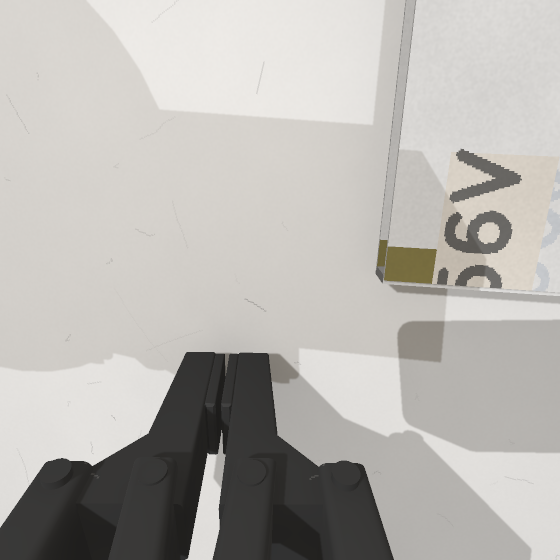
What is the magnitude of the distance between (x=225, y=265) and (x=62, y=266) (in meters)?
0.04

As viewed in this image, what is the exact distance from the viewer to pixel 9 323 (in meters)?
0.11

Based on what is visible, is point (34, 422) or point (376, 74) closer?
point (376, 74)

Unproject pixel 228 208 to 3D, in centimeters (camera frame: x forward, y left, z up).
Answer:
(9.4, 1.2, 1.7)

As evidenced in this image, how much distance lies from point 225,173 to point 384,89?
40mm

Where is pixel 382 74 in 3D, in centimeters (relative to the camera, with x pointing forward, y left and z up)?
(8.5, -2.2, 4.4)

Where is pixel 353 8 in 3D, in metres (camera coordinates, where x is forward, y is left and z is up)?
(0.083, -0.015, 0.057)

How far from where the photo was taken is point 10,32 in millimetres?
90

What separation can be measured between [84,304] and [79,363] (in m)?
0.02

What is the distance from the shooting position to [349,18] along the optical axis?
0.272 ft

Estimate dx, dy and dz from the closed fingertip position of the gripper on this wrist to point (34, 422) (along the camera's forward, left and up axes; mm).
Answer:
(14, 58, -17)

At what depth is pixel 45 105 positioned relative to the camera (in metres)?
0.09

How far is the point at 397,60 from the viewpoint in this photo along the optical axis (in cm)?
8.4

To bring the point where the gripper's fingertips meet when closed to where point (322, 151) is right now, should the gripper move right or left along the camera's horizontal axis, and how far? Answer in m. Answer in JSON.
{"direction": "right", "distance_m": 0.023}

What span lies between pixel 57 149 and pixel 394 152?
3.12 inches

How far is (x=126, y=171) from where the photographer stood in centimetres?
9.5

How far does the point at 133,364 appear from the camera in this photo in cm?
10.6

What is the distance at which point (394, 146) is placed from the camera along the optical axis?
0.286ft

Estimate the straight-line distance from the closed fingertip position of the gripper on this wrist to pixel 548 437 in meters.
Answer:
0.08

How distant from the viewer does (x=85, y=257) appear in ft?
0.33

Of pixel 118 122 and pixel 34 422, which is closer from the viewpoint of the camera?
pixel 118 122

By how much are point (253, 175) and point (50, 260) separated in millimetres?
57
